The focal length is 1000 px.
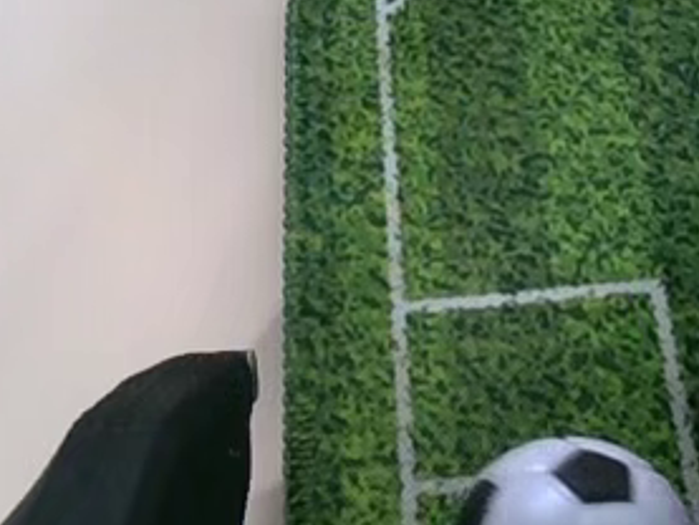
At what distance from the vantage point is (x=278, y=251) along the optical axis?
4.94 inches

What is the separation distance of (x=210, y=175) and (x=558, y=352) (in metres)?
0.051

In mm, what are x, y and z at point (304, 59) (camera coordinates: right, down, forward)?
(-6, -27, 135)

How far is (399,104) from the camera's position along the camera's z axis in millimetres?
130

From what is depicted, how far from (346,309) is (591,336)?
2.9 centimetres

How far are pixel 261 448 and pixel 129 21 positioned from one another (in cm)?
6.7

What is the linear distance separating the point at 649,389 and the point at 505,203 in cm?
2.9

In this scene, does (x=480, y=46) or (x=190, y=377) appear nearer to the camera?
(x=190, y=377)

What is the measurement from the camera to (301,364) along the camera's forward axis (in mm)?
115

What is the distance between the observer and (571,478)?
0.086m

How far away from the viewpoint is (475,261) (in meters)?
0.118

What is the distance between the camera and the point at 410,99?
0.131 metres

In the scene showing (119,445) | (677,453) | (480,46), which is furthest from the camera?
(480,46)

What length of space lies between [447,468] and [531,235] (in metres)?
0.031

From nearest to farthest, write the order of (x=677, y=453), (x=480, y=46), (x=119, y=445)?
(x=119, y=445) → (x=677, y=453) → (x=480, y=46)

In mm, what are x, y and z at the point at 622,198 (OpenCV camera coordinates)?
(33, -8, 120)

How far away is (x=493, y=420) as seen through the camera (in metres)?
0.108

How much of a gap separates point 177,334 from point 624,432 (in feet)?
0.176

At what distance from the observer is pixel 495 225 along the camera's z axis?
12.0cm

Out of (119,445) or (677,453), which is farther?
(677,453)

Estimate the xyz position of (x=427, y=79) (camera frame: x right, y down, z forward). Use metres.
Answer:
(0.010, -0.024, 0.132)

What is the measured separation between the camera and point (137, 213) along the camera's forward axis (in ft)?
0.426

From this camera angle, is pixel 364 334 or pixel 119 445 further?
pixel 364 334
